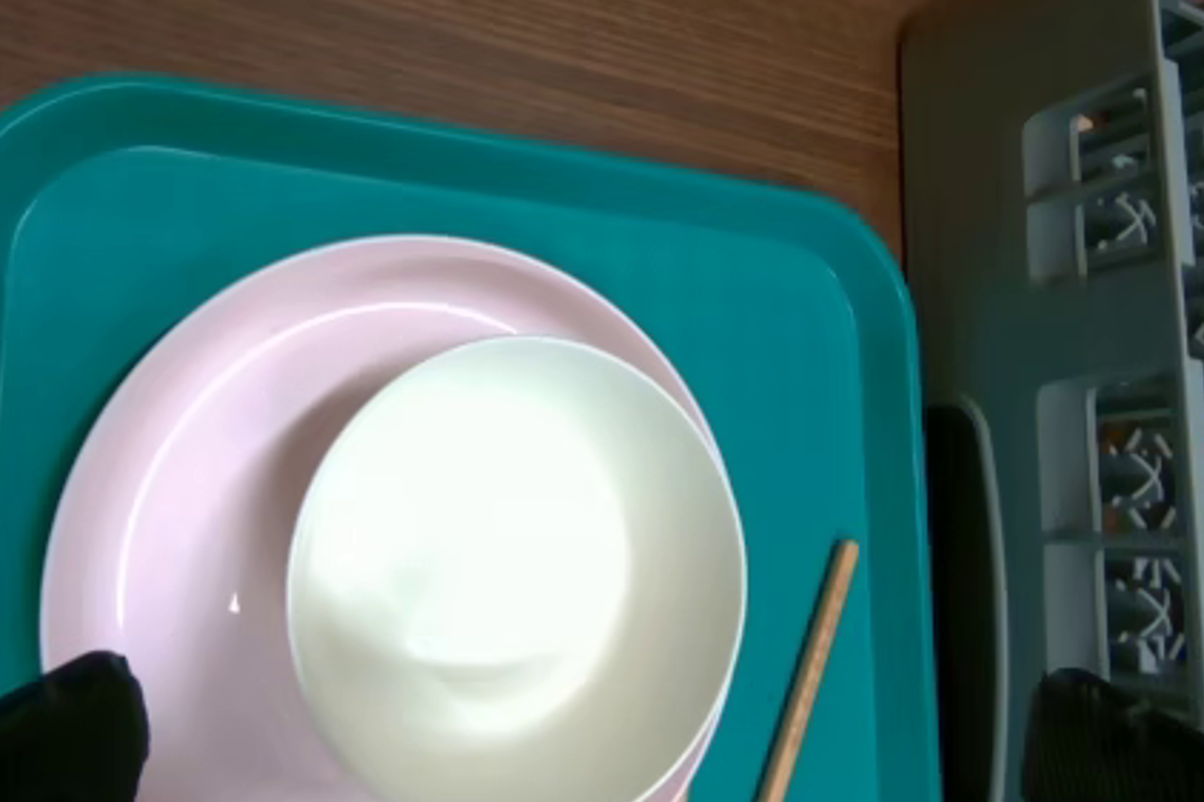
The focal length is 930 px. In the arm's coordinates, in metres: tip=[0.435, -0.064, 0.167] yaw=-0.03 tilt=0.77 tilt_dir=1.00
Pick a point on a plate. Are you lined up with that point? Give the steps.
Plate: pixel (232, 403)
Where the gripper would land if lowered vertically: (309, 609)
Offset right in the picture ≈ -0.021 m
Offset up in the picture ≈ 0.050 m
Picture right, in the arm's axes = (cos(yaw), sin(yaw)) = (cos(-0.03), sin(-0.03)) = (1.000, -0.030)
Picture up, in the arm's axes = (-sin(yaw), cos(yaw)) = (0.030, 1.000)
Move = offset right × picture right + offset up × picture up = -0.021 × (1.000, -0.030) + 0.050 × (0.030, 1.000) = (-0.019, 0.051) m
Target = tip + move = (0.435, -0.064) + (-0.019, 0.051) = (0.416, -0.013) m
Distance to move = √((-0.019)² + 0.051²) = 0.054 m
Lined up (within 0.02 m)? 0.054 ≥ 0.02, so no
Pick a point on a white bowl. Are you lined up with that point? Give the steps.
White bowl: pixel (517, 557)
Where the gripper would land if lowered vertically: (309, 609)
Offset right in the picture ≈ 0.061 m
Offset up in the picture ≈ 0.013 m
Picture right, in the arm's axes = (cos(yaw), sin(yaw)) = (cos(-0.03), sin(-0.03)) = (1.000, -0.030)
Picture up, in the arm's axes = (-sin(yaw), cos(yaw)) = (0.030, 1.000)
Move = offset right × picture right + offset up × picture up = 0.061 × (1.000, -0.030) + 0.013 × (0.030, 1.000) = (0.061, 0.011) m
Target = tip + move = (0.435, -0.064) + (0.061, 0.011) = (0.496, -0.053) m
Distance to move = √(0.061² + 0.011²) = 0.062 m
Lined up (within 0.02 m)? 0.062 ≥ 0.02, so no
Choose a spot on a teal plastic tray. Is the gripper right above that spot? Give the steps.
Teal plastic tray: pixel (138, 186)
Where the gripper would land if lowered vertically: (309, 609)
Offset right in the picture ≈ -0.047 m
Offset up in the picture ≈ 0.108 m
Picture right, in the arm's axes = (cos(yaw), sin(yaw)) = (cos(-0.03), sin(-0.03)) = (1.000, -0.030)
Picture up, in the arm's axes = (-sin(yaw), cos(yaw)) = (0.030, 1.000)
Move = offset right × picture right + offset up × picture up = -0.047 × (1.000, -0.030) + 0.108 × (0.030, 1.000) = (-0.044, 0.109) m
Target = tip + move = (0.435, -0.064) + (-0.044, 0.109) = (0.391, 0.045) m
Distance to move = √((-0.044)² + 0.109²) = 0.118 m
Lined up (within 0.02 m)? 0.118 ≥ 0.02, so no
